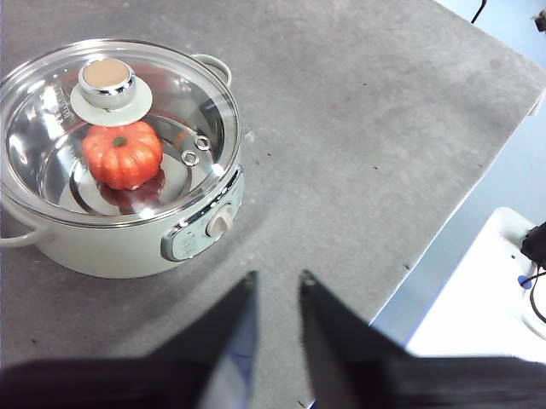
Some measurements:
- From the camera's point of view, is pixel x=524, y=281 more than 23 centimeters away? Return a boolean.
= True
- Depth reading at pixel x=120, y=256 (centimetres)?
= 37.5
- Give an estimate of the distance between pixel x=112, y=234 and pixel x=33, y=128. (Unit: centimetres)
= 16.1
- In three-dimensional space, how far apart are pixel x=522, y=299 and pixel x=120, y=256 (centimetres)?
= 51.1
